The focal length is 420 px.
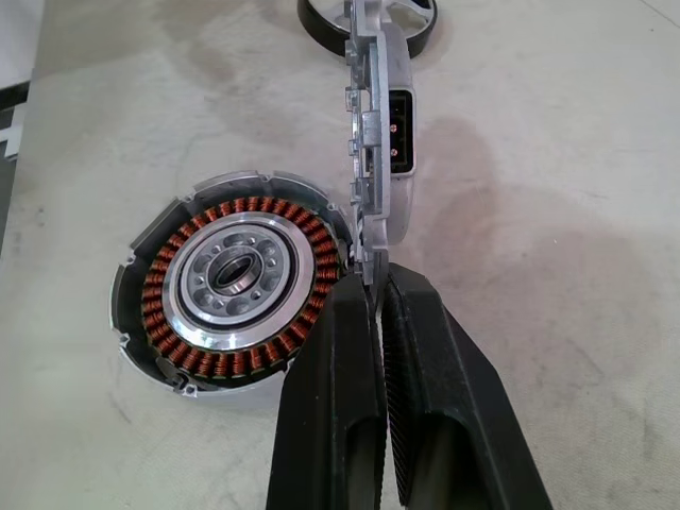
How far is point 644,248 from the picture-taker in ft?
0.558

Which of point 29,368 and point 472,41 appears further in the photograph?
point 472,41

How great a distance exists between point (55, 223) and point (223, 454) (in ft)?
0.495

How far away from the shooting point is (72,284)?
19.4 centimetres

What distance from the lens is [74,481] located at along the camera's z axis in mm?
150

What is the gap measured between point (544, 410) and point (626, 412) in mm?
26

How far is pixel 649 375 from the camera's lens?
0.146 metres

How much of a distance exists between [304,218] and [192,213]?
0.048 meters

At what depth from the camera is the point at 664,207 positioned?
17.9 cm

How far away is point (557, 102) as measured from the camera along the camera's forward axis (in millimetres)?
220

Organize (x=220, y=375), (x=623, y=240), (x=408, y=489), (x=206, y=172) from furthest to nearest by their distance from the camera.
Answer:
(x=206, y=172)
(x=623, y=240)
(x=220, y=375)
(x=408, y=489)

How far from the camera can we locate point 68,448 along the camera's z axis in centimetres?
15.6

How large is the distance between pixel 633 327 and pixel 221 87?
0.810ft

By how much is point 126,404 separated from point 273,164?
5.13 inches

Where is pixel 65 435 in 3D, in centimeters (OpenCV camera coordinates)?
(-10.3, 6.9, 15.9)

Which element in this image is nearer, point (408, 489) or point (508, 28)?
point (408, 489)

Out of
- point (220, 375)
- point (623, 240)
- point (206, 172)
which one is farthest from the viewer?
point (206, 172)

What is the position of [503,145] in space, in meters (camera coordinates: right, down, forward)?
(0.084, -0.055, 0.208)

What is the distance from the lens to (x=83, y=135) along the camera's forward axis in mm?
248

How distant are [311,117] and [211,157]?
0.196ft

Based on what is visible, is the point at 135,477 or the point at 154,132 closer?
the point at 135,477

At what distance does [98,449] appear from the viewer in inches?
6.11

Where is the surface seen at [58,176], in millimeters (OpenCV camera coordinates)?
(-154, -44, 233)
